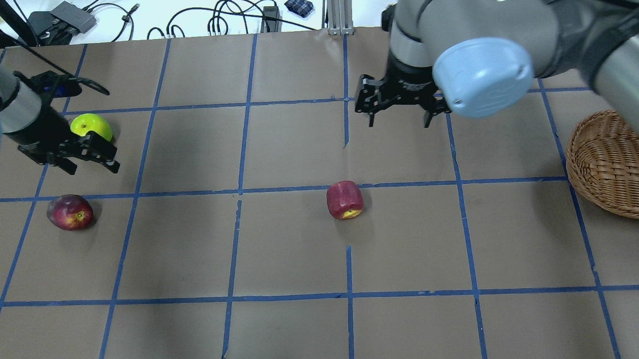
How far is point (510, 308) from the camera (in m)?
0.761
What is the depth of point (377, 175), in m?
0.892
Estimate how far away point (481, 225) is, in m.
0.833
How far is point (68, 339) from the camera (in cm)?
77.6
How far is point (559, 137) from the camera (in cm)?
90.3
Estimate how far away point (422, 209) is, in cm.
85.1
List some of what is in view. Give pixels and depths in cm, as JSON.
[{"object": "dark red apple", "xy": [70, 212], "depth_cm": 82.0}, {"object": "aluminium frame post", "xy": [337, 4], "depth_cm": 98.0}, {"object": "dark checkered pouch", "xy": [303, 8], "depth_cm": 120.5}, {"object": "black cable bundle", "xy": [237, 9], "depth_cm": 122.5}, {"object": "grey box device", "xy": [59, 26], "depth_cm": 122.8}, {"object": "black power brick", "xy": [272, 20], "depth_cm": 117.7}]
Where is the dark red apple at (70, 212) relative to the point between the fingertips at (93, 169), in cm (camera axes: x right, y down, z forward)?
-8.5, 8.7, 5.8
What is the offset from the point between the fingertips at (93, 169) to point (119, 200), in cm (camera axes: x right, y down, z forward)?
-2.6, 6.3, 13.9
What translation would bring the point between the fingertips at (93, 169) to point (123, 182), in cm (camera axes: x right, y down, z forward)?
-2.6, 2.2, 15.5
